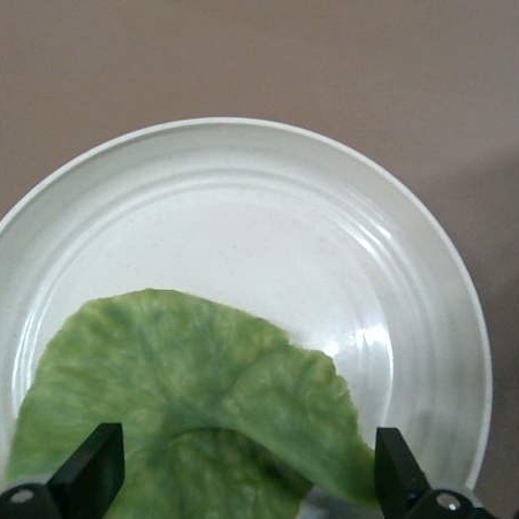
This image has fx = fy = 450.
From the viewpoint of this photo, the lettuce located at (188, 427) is 16.5 cm away.
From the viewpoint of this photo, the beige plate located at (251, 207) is 20.3 cm away.
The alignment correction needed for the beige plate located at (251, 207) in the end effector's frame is 0.2 cm left and 9.2 cm up.
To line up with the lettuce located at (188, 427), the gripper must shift left.
